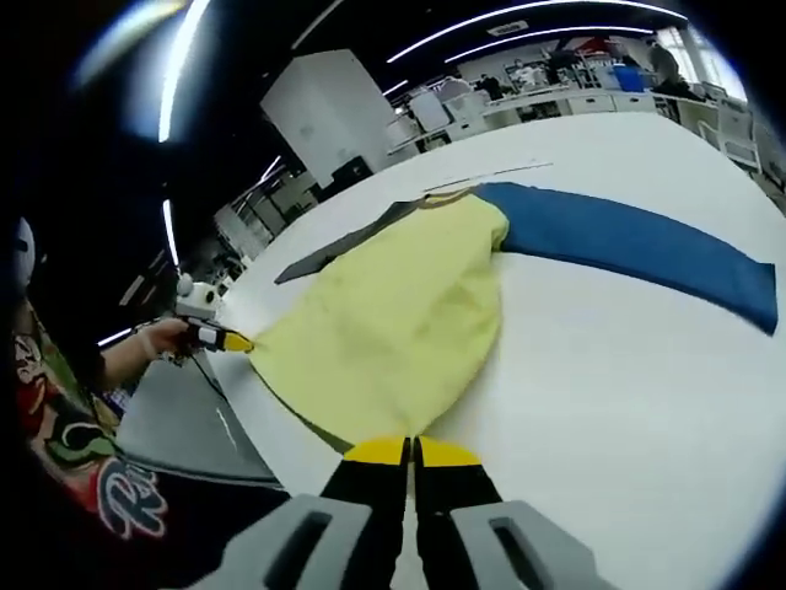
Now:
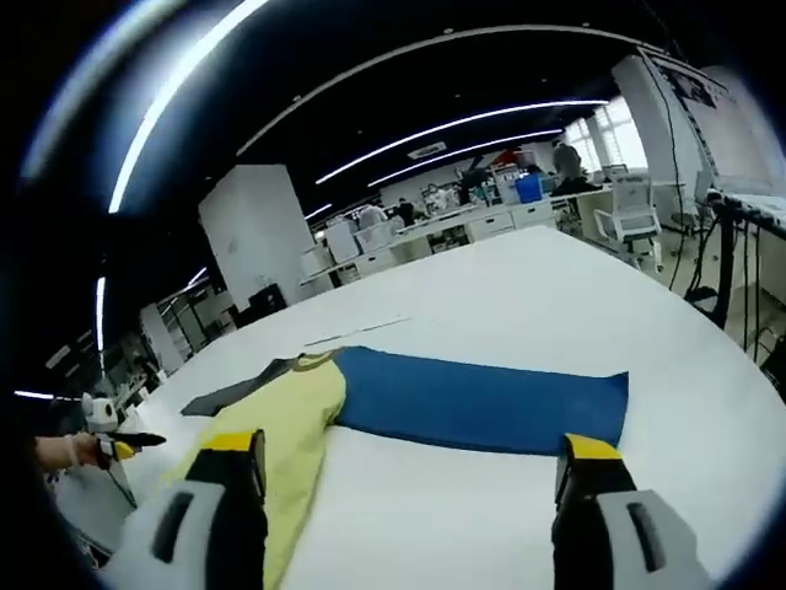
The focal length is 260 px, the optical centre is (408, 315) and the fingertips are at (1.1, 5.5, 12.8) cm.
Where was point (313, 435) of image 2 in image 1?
[482, 260]
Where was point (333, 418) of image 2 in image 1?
[499, 243]
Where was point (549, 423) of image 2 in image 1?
[727, 279]
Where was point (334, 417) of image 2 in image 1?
[501, 241]
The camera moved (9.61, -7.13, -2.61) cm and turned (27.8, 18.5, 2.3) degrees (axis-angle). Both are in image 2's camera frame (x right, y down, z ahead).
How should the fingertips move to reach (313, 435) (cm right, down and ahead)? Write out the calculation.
In image 1: (482, 260)
Lens distortion: too large to triangulate
Depth by eye ≈ 26.9 cm
Right of the camera ≈ -11.2 cm
Down from the camera ≈ 14.2 cm
From the fingertips = (right, down, depth) - fingertips = (-11.2, 14.2, 26.9) - (1.1, 5.5, 12.8) = (-12.3, 8.7, 14.1) cm
Between the fingers? no
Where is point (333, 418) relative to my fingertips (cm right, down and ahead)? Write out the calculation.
In image 1: (499, 243)
Lens distortion: too large to triangulate
Depth by eye ≈ 29.2 cm
Right of the camera ≈ -9.2 cm
Down from the camera ≈ 12.7 cm
From the fingertips = (right, down, depth) - fingertips = (-9.2, 12.7, 29.2) - (1.1, 5.5, 12.8) = (-10.3, 7.2, 16.4) cm
Between the fingers? no
